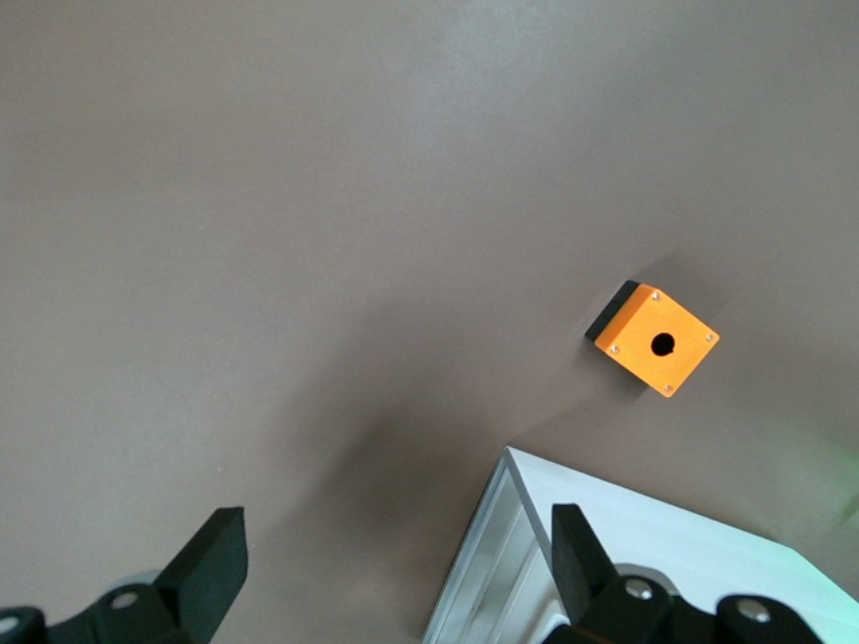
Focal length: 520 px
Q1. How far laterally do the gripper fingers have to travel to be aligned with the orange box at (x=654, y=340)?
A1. Just about 21.4 cm to the right.

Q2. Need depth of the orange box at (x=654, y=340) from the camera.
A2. 46.8 cm, roughly.

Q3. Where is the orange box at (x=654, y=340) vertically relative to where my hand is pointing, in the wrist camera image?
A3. Just 1.0 cm up.

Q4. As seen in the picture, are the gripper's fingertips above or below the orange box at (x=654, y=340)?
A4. The gripper's fingertips appear below the orange box at (x=654, y=340) in the picture.

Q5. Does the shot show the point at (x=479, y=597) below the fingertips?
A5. Yes.

